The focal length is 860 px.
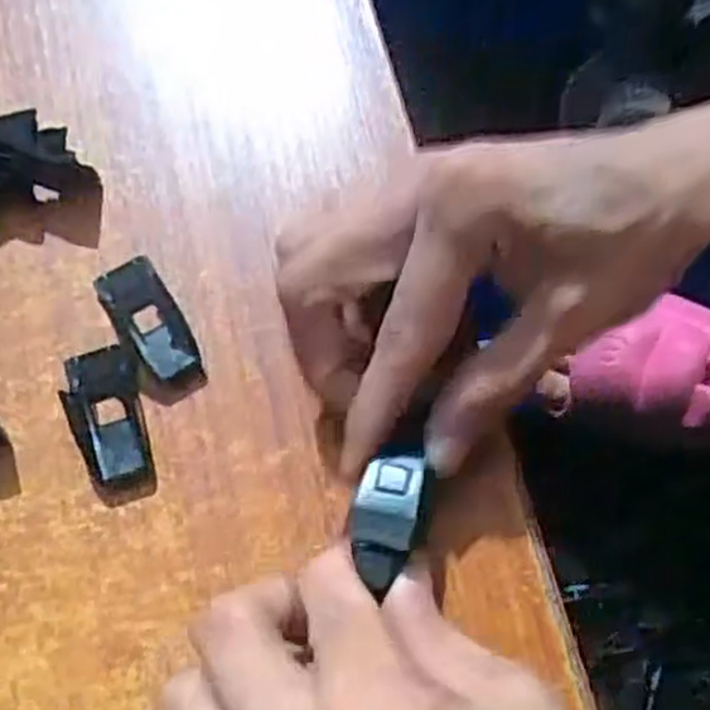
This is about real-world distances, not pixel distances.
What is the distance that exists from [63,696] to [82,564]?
3.6 cm

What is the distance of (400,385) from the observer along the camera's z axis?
22.0 cm

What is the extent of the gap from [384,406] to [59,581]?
0.342 ft

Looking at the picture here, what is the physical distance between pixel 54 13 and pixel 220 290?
124 mm

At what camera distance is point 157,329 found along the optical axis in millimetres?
270

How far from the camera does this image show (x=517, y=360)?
21.9 cm

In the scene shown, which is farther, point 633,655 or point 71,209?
point 633,655

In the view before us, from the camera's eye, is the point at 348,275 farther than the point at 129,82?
No

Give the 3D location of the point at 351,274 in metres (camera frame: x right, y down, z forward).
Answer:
(-0.001, -0.021, 0.229)

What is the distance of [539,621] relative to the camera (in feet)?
0.741

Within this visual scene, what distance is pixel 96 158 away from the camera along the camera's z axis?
0.964ft

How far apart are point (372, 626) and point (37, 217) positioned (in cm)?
17.7

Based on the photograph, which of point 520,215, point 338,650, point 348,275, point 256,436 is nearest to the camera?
point 338,650

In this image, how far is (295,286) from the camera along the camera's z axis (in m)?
0.231

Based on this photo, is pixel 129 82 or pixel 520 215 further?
pixel 129 82

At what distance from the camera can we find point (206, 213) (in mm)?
287

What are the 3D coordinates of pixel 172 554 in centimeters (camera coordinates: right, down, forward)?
(-5.1, 5.6, 24.2)

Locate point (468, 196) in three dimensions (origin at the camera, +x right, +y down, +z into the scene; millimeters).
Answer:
(27, -38, 207)

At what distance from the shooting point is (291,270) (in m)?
0.234

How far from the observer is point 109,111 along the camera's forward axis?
0.300 meters

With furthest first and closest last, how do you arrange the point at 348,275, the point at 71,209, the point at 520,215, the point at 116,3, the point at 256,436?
the point at 116,3 > the point at 71,209 > the point at 256,436 > the point at 348,275 > the point at 520,215

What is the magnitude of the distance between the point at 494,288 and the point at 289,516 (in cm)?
8.7

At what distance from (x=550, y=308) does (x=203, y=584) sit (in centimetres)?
12.1
